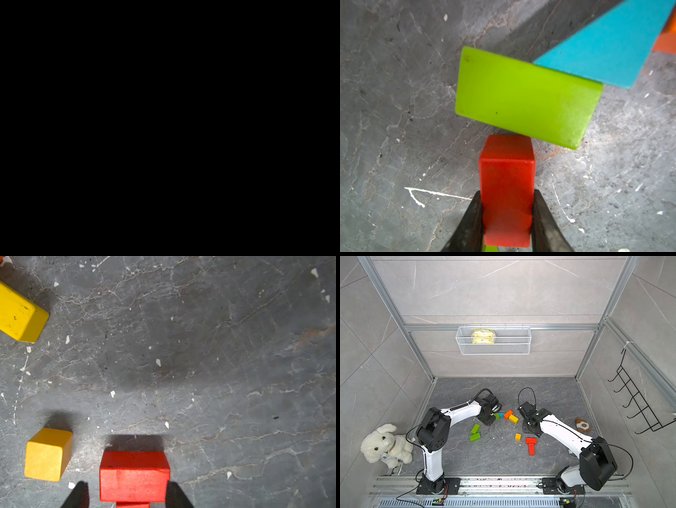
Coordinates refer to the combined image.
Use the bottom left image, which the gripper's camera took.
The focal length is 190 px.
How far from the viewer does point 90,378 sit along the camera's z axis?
0.166 metres

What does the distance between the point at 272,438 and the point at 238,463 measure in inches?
1.56

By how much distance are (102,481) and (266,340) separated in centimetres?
18.7

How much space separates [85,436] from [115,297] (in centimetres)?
12.4

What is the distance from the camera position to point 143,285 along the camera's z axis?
0.543 feet

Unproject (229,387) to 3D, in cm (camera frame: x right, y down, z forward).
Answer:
(5.5, 0.5, 19.3)

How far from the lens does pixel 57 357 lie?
0.158 m

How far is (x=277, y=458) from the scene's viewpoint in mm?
213

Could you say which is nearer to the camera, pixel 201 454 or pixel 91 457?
pixel 91 457

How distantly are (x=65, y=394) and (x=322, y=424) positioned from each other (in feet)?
0.815

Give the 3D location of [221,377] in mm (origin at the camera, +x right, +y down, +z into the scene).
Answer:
(47, -4, 190)

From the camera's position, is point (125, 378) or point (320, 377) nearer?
point (125, 378)

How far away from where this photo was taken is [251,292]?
18.5 cm

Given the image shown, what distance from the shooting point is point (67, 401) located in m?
0.165

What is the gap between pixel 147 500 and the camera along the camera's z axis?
162mm

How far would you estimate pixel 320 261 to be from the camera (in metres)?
0.193

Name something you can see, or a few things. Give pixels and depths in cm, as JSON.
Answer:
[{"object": "orange-yellow cube", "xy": [48, 454], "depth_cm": 13.9}]

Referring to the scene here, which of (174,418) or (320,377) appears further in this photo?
(320,377)
